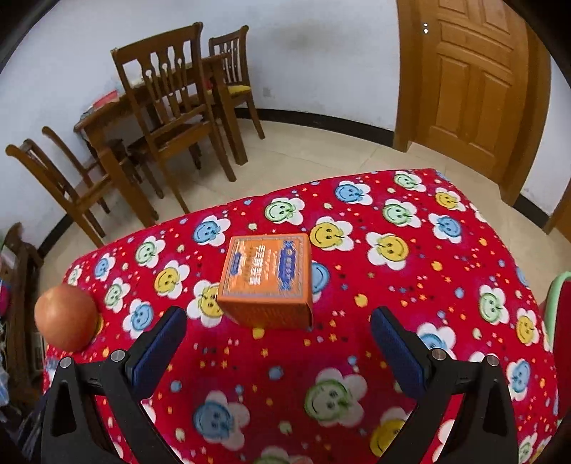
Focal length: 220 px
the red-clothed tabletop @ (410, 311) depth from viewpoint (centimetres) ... 12.8
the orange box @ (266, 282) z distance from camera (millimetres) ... 110
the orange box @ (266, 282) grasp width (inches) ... 1.9
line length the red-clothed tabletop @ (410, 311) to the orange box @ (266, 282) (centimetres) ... 10.2
